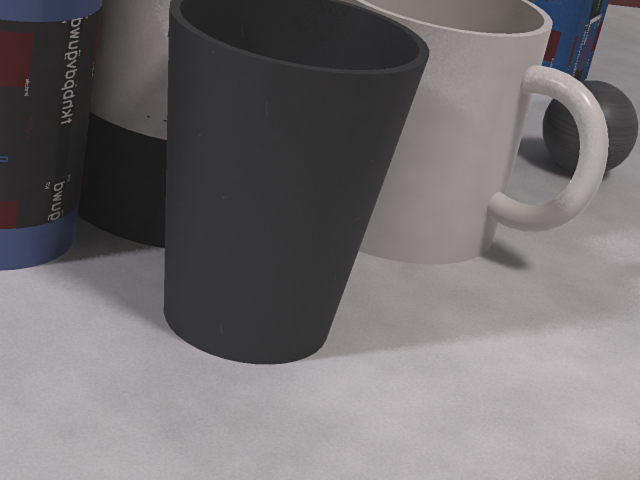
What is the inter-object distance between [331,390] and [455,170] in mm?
111

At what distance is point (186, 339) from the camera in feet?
1.272

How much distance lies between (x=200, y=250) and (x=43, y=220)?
6.6 centimetres

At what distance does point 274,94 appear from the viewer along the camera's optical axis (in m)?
0.336

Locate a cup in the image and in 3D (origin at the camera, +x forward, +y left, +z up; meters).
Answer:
(275, 165), at (0.347, 0.012, 0.020)

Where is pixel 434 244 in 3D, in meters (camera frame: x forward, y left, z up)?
(0.466, -0.042, -0.002)

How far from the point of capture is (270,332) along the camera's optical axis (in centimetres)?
37.9

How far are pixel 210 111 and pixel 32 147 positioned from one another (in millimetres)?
74

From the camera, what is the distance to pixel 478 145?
0.452m

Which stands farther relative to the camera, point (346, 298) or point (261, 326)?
point (346, 298)

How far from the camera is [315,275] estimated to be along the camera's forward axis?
372 millimetres

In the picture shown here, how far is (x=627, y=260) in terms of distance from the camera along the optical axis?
1.661 feet

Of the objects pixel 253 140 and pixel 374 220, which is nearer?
pixel 253 140

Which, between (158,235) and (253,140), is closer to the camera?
(253,140)

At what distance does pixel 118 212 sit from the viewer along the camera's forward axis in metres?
0.439

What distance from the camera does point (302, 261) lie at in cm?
36.7

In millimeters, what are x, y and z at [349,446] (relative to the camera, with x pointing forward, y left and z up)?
(355, -8, -58)

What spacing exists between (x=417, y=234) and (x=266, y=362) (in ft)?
0.331
